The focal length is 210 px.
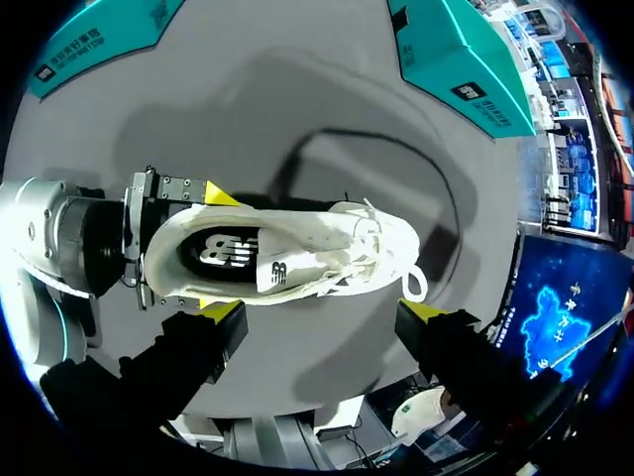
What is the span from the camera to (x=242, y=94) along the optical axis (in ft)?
0.662

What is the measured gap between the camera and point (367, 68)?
0.249 metres

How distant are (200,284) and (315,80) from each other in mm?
270

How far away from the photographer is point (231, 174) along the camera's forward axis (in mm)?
214

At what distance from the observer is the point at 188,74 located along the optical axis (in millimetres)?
171

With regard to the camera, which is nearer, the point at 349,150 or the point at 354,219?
the point at 354,219

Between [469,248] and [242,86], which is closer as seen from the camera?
[242,86]

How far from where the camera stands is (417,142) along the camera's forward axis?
0.295 meters

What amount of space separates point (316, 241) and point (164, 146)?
0.206 metres

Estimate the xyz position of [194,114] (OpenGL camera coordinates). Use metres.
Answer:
(-0.147, 0.132, -0.186)

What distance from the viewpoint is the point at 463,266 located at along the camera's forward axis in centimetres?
38.5

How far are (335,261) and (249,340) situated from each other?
0.183m

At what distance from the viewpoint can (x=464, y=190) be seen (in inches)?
13.93

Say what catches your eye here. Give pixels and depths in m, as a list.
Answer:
- tongue [297,276]: 0.157 m
- insole [223,248]: 0.181 m

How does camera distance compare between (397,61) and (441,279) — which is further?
(441,279)

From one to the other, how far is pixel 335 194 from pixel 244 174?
112 millimetres

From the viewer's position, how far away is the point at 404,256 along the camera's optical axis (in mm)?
225

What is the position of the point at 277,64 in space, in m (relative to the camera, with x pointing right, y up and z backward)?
(-0.056, 0.211, -0.208)
